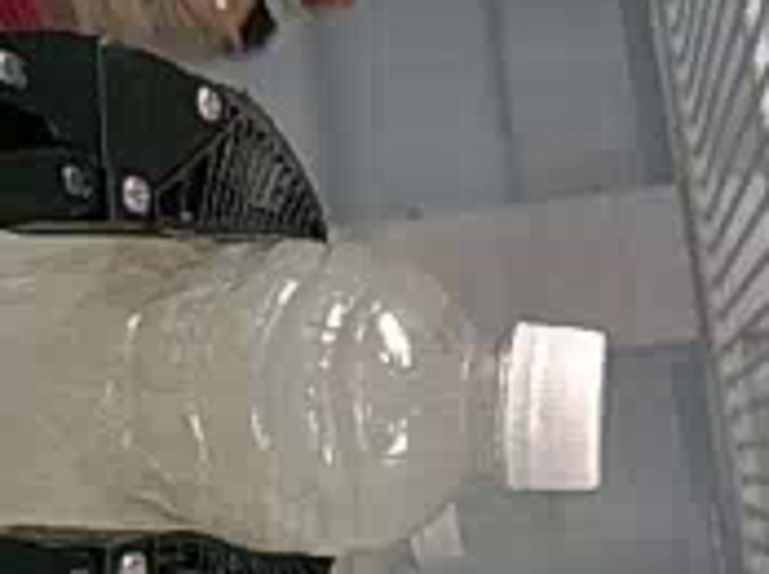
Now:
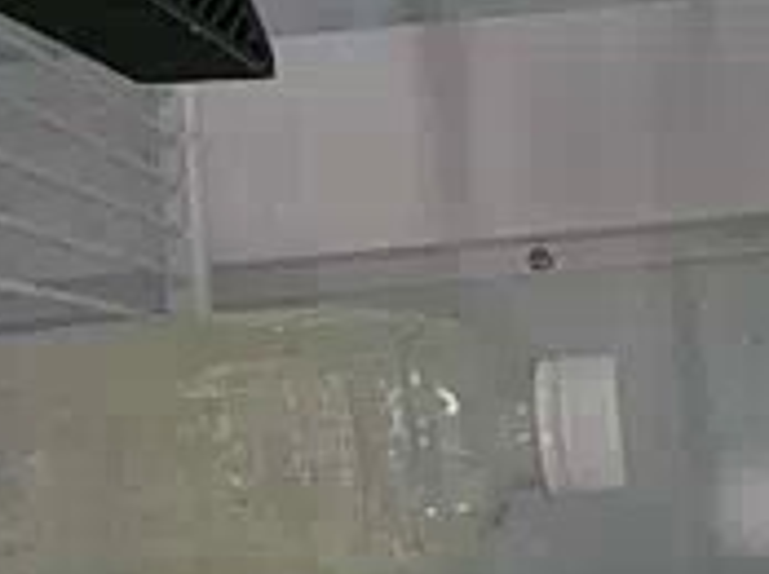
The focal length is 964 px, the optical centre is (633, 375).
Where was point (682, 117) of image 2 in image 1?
[530, 286]
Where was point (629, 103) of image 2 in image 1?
[492, 278]
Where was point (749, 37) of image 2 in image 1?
[575, 228]
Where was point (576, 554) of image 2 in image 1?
out of view
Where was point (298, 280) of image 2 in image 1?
hidden
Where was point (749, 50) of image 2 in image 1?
[575, 238]
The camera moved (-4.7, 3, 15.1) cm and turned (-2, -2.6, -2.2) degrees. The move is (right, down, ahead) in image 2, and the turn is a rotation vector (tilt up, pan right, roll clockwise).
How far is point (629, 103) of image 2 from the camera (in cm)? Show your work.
Match in image 1: (492, 278)
Lens distortion: small
With the camera's turn undone = (492, 278) rotated by (2, 2.6, 2.2) degrees = (540, 240)
Disparity in y = 240 - 103 = 137 px
Pixels from centre = 240 - 375 = -135 px
Depth = (focal length × move down - pixels from centre × move ahead) / disparity = (964 × 3 - (-135) × 15.1) / 137 = (2892 - (-2038.5)) / 137 = 4930.5 / 137 = 36.0 cm
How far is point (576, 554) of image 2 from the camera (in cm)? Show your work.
Match in image 1: out of view, so can't triangulate
Estimated depth ≈ 36.3 cm
